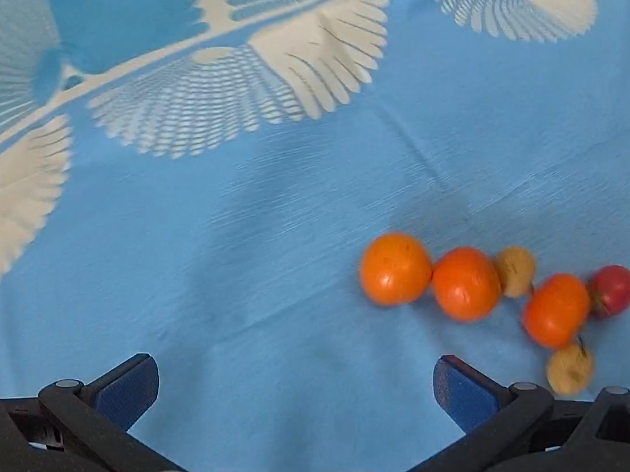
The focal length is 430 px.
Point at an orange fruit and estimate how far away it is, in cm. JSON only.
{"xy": [394, 273], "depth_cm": 19.7}
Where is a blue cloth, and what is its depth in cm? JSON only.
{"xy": [191, 206], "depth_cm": 25.0}
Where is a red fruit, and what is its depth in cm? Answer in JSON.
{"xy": [612, 285], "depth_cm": 17.5}
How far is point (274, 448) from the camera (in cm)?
18.5
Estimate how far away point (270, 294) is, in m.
0.222
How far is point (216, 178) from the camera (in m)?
0.255
